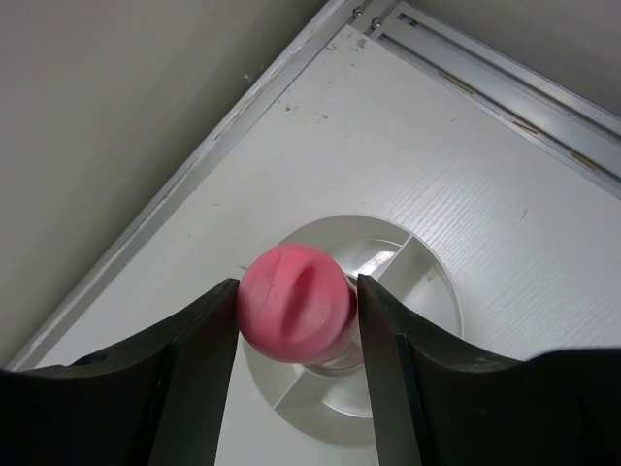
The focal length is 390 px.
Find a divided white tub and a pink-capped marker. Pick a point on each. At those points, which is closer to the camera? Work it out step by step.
Divided white tub: at (439, 291), depth ≈ 32.3 cm
Pink-capped marker: at (290, 315), depth ≈ 13.5 cm
Comparison: 13.5 < 32.3
Closer to the camera: pink-capped marker
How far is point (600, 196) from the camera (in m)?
0.298
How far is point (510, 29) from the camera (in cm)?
34.7
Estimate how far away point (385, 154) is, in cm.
36.7
